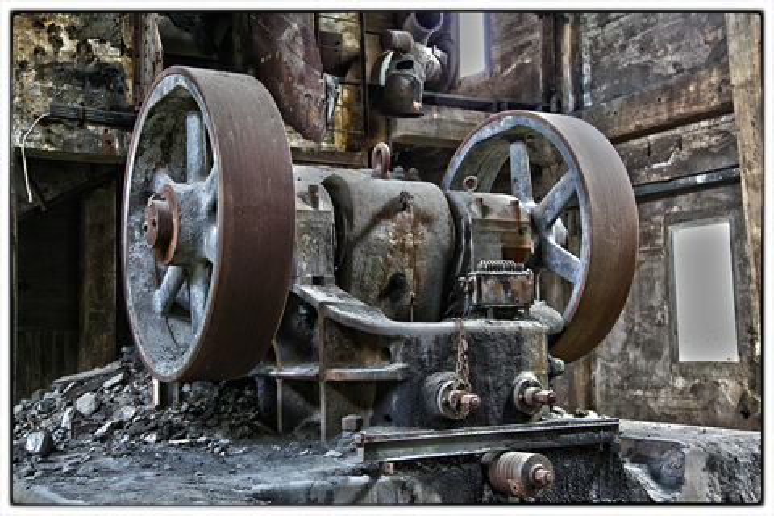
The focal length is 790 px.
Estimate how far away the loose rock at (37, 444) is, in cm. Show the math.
Opposite edges: (24, 444), (53, 444)
True size: about 12.4 cm
Size in pixels = 53 - 24 = 29 px
Depth = focal length * true size / size in pixels = 790 * 12.4 / 29 = 337.8 cm
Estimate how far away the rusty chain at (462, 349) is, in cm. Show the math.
Opposite edges: (459, 317), (459, 388)
True size: about 28.2 cm
Size in pixels = 388 - 317 = 71 px
Depth = focal length * true size / size in pixels = 790 * 28.2 / 71 = 313.8 cm
